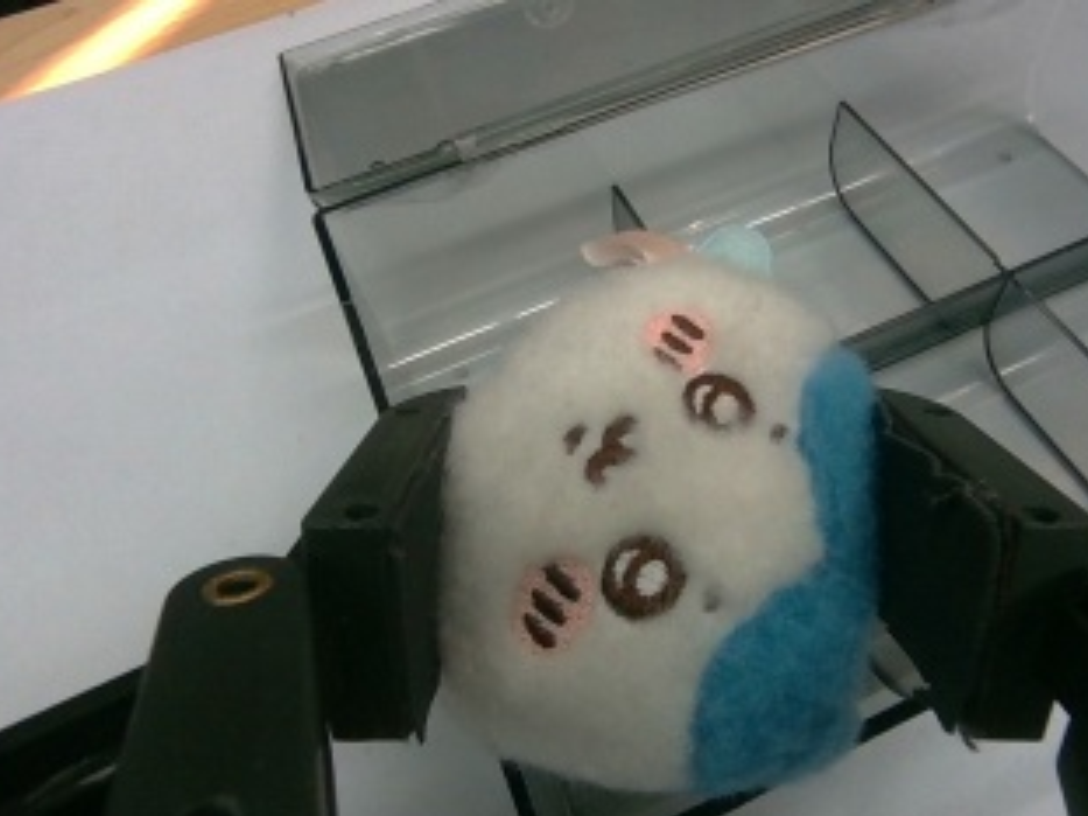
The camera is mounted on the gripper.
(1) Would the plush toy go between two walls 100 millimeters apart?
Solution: yes
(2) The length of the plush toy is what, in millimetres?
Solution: 65 millimeters
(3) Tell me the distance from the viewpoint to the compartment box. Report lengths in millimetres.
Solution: 159 millimeters
